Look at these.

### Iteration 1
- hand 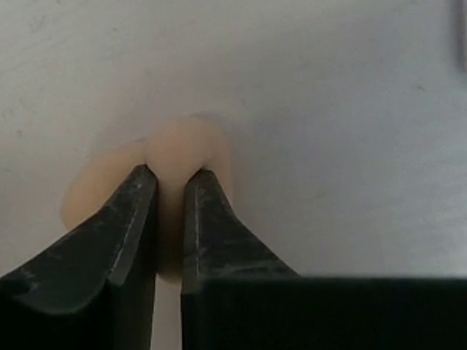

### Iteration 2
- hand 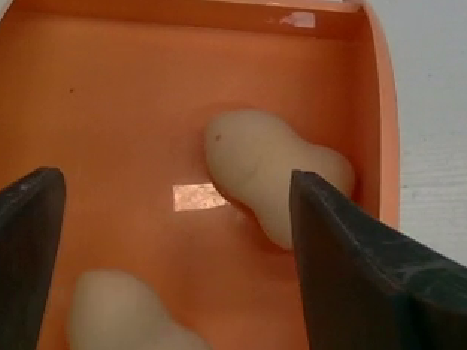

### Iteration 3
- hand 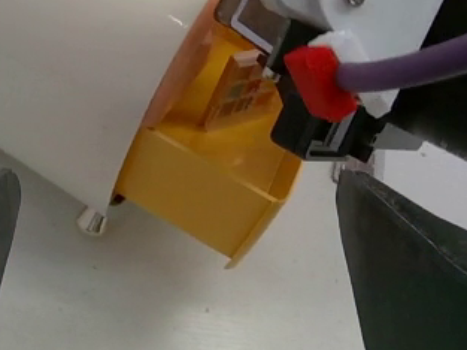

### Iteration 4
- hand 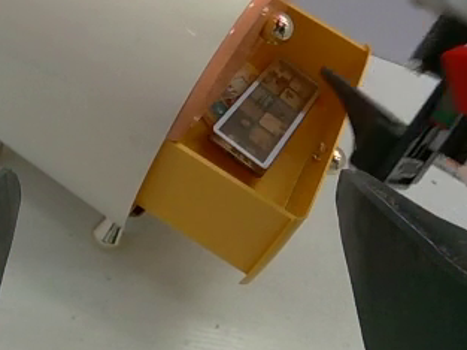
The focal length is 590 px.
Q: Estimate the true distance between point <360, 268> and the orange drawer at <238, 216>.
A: 226 mm
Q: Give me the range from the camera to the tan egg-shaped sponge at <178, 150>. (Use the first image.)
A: 149 mm
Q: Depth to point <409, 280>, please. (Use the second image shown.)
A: 81 mm
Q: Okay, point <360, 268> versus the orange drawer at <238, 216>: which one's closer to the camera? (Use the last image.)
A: point <360, 268>
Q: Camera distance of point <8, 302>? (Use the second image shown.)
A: 108 mm
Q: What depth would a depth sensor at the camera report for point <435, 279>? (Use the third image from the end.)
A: 82 mm
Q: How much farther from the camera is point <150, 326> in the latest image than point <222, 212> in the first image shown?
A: 345 mm
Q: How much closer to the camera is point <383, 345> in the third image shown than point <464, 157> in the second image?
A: 274 mm
